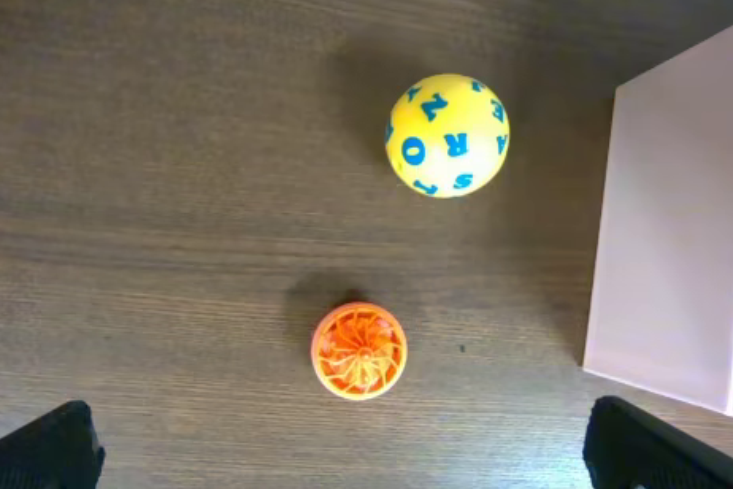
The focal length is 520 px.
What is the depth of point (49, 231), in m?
0.281
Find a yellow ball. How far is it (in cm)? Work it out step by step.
Position in the image: (446, 134)
Endpoints: (386, 136), (508, 136)
Size in pixels = 508 - 386 = 122 px
Real size: about 6.2 cm
Depth = focal length * real size / size in pixels = 520 * 6.2 / 122 = 26.4 cm
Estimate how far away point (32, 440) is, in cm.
7.7
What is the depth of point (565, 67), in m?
0.334
